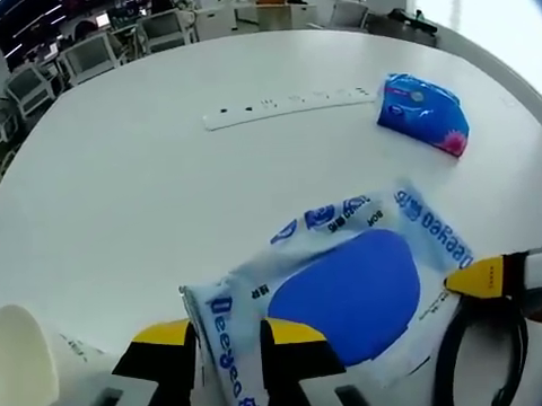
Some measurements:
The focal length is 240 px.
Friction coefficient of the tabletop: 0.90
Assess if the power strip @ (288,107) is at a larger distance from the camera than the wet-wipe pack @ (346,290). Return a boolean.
true
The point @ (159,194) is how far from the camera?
208 mm
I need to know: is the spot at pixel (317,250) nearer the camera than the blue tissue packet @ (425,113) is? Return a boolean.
true
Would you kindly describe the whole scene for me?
A white table with a rounded edge holds a pale packet with blue lettering, a smaller blue packet, a white power strip and a white cup-like object at the left. Yellow and black gripper fingers reach in from the bottom, and another yellow and black tool is at the right. Chairs and other furniture stand in the background.
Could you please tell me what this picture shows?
A gripper with yellow and black fingers is at a pale packet with a big blue patch on a white table, with other items around it.
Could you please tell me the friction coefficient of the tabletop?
It is 0.90.
